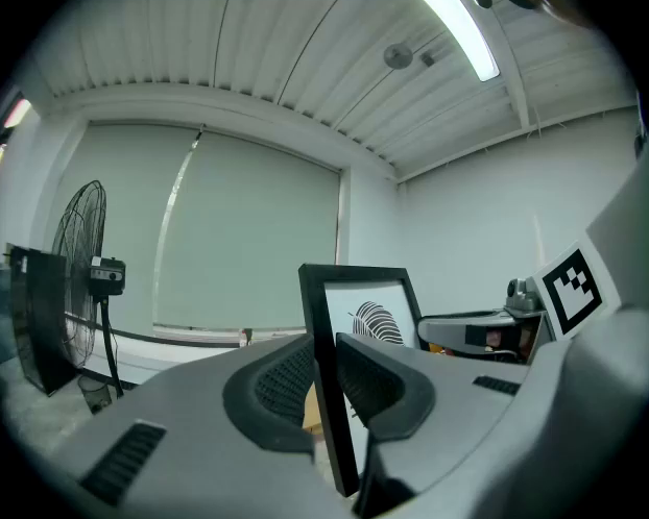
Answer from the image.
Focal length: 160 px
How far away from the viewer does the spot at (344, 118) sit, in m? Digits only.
1.657
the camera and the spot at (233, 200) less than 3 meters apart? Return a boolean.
true
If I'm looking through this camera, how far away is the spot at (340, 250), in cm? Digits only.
208.4
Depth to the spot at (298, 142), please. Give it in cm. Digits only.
178.6
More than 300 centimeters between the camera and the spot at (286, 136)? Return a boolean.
false
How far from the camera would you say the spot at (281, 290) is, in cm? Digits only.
174.8
